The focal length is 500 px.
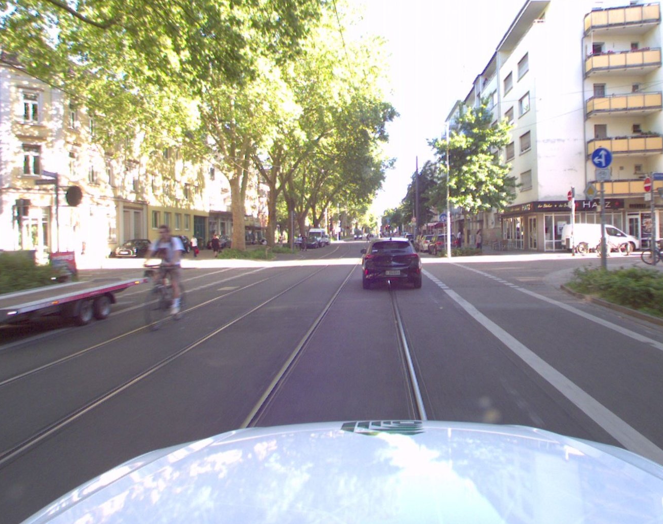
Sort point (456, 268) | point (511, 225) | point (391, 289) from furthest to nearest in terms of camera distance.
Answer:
point (511, 225) > point (456, 268) > point (391, 289)

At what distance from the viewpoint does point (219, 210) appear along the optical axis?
63167mm

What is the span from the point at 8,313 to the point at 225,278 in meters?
12.5

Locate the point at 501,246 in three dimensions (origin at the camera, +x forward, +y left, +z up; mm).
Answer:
(36860, -13159, 1201)

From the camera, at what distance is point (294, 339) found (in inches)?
297

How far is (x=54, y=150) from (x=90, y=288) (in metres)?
27.7

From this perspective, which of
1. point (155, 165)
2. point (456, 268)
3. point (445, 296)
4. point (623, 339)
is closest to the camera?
point (623, 339)

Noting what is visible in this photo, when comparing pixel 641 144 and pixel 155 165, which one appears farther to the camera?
pixel 155 165

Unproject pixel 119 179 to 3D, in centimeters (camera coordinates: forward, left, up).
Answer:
(4184, 1701, 672)

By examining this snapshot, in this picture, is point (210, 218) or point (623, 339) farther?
point (210, 218)

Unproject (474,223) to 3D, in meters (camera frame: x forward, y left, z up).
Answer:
(54.35, -16.35, 4.30)

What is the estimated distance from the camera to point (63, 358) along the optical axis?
22.7 ft

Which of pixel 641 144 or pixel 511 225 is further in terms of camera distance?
pixel 511 225

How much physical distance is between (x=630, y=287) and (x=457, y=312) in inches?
140

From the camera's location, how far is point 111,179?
4105 cm

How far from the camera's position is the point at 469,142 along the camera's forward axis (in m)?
31.0

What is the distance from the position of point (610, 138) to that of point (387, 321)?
95.0ft

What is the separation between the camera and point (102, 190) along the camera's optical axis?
3964 centimetres

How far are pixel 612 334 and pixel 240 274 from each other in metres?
16.7

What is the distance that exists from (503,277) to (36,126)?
103 ft

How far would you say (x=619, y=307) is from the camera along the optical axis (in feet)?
31.2

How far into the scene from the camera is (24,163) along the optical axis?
37664 mm

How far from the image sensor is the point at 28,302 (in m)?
8.97
